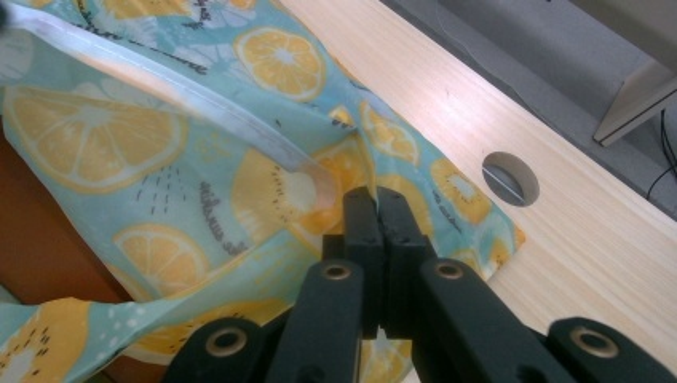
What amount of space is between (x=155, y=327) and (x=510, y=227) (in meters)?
0.210

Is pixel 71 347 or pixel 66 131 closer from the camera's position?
pixel 71 347

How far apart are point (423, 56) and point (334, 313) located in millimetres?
309

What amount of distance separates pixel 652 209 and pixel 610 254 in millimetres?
77

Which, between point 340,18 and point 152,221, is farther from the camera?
point 340,18

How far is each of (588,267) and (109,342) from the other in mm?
286

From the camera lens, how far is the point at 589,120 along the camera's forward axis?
1463 millimetres

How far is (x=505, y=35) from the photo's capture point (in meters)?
1.611

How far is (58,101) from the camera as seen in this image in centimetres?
15.9

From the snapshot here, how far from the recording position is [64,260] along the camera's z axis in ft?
0.571

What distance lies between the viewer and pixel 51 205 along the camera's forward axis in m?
0.184

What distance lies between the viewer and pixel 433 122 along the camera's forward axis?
28.1cm

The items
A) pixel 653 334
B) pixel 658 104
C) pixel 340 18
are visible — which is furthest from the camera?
pixel 658 104

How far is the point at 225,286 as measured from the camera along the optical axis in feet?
0.412

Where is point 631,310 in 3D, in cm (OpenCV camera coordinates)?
(20.2, 8.2, 23.7)

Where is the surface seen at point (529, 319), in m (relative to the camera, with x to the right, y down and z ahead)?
(0.120, 0.081, 0.216)

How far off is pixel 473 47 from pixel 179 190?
5.377ft

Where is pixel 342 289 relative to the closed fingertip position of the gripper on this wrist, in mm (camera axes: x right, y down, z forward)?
(-8, 12, -48)

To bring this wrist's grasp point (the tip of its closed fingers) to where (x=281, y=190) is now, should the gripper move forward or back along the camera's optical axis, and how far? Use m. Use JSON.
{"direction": "forward", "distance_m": 0.045}

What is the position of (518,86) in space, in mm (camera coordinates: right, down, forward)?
(762, -442, 1460)

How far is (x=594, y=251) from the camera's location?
0.255 m

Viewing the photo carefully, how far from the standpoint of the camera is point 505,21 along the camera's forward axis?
1.667m

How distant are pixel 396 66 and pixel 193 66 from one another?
19.2 centimetres

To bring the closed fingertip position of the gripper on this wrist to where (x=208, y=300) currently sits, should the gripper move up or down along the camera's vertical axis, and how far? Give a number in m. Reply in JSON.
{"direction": "down", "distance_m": 0.033}

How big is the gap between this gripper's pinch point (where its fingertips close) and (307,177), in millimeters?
50

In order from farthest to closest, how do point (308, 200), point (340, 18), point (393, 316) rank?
point (340, 18)
point (308, 200)
point (393, 316)
